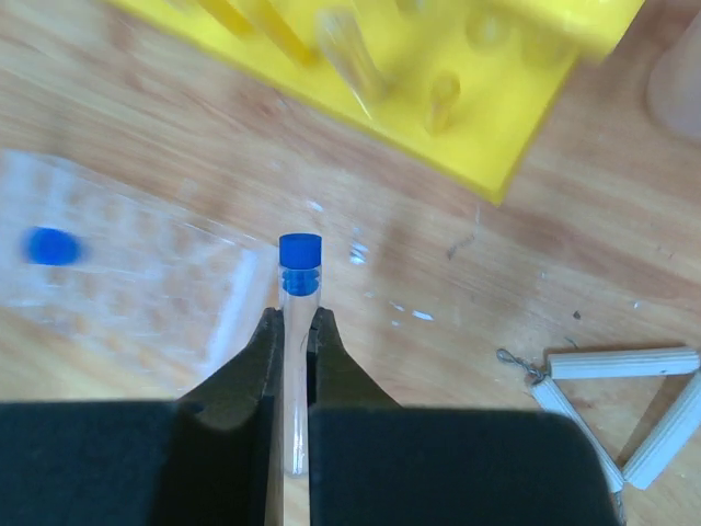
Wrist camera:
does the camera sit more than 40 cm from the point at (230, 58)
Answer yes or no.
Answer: No.
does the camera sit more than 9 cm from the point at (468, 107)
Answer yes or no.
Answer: Yes.
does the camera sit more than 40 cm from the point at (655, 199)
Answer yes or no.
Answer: No.
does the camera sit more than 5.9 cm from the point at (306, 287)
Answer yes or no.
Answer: Yes.
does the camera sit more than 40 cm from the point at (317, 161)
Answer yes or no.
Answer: No.
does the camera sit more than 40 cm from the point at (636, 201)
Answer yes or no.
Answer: No.
